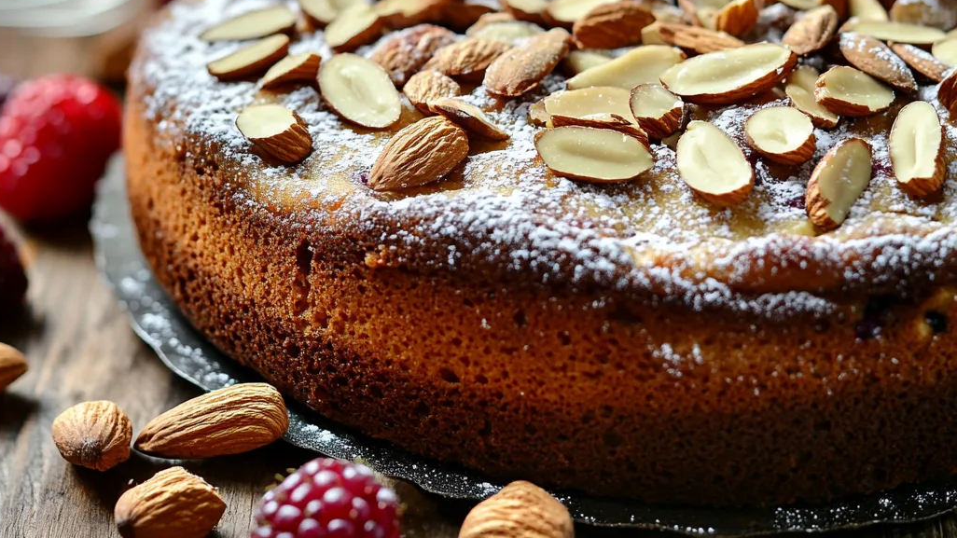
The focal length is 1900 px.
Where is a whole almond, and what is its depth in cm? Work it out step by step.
Location: (217, 424)
Opposite edges: (135, 443), (285, 407)
Apparent span = sqrt((285 - 135)^2 + (443 - 407)^2) = 154 px
Physical span: about 2.2 cm
Distance from the camera = focal length * physical span / apparent span = 1900 * 2.2 / 154 = 27.1 cm
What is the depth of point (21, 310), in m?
0.307
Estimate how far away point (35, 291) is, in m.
0.313
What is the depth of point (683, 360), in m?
0.250
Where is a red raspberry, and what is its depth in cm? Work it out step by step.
Location: (50, 146)
Opposite edges: (8, 212), (95, 82)
Apparent span = sqrt((95 - 8)^2 + (212 - 82)^2) = 156 px
Physical span: about 2.7 cm
Distance from the camera = focal length * physical span / apparent span = 1900 * 2.7 / 156 = 32.9 cm
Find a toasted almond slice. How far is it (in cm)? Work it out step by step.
Location: (730, 74)
Opposite edges: (665, 86), (796, 60)
Apparent span = sqrt((796 - 665)^2 + (86 - 60)^2) = 134 px
Physical span: about 1.9 cm
Distance from the camera = focal length * physical span / apparent span = 1900 * 1.9 / 134 = 26.9 cm
